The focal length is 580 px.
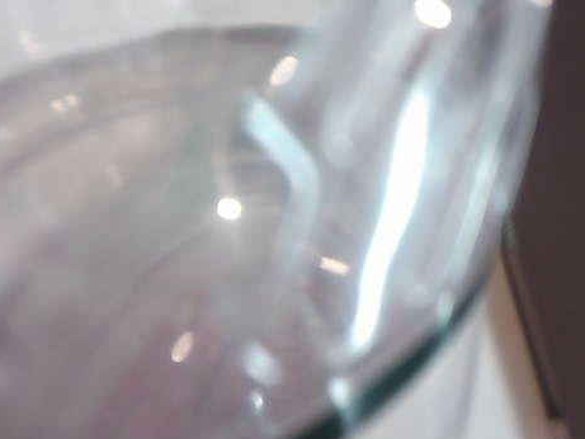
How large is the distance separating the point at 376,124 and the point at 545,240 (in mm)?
380

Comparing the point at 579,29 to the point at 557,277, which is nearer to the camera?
the point at 579,29

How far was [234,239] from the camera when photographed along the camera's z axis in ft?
0.654

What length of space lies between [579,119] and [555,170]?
52 mm

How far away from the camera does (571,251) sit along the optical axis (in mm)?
554

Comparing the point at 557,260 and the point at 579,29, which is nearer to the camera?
the point at 579,29

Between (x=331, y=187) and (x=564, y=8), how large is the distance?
0.379 metres

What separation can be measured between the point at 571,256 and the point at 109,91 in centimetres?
49.5

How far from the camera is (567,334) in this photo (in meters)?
0.586

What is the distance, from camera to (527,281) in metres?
0.591

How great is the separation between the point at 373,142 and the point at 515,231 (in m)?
0.384

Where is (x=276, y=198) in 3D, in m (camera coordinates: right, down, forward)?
(-0.006, -0.008, 0.216)

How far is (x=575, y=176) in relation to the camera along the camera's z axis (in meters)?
0.528

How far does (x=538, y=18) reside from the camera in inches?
19.61

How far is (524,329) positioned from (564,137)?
22.7 centimetres

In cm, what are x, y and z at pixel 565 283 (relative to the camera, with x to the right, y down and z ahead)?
(27.8, 6.5, 56.9)

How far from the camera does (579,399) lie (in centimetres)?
60.4

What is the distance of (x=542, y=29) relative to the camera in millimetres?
500

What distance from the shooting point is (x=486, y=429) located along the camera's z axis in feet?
1.535

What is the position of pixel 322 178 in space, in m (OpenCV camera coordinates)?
(0.012, -0.016, 0.230)
